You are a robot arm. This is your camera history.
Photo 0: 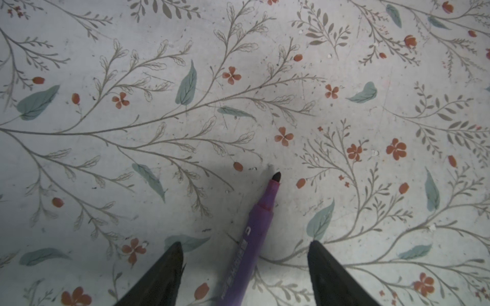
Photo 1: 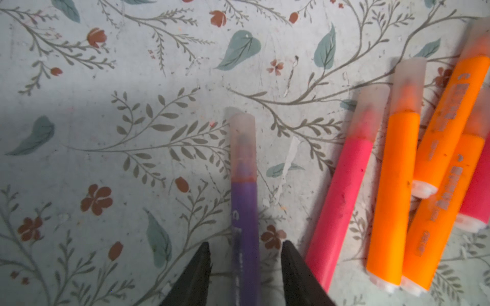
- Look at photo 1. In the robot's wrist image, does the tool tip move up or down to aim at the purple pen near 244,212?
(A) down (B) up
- B
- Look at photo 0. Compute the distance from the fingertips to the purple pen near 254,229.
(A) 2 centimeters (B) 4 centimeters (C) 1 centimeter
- A
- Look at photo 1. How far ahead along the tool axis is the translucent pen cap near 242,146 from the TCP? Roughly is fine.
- 4 centimeters
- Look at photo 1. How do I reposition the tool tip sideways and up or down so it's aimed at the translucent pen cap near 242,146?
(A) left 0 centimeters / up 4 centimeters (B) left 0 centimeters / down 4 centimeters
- A
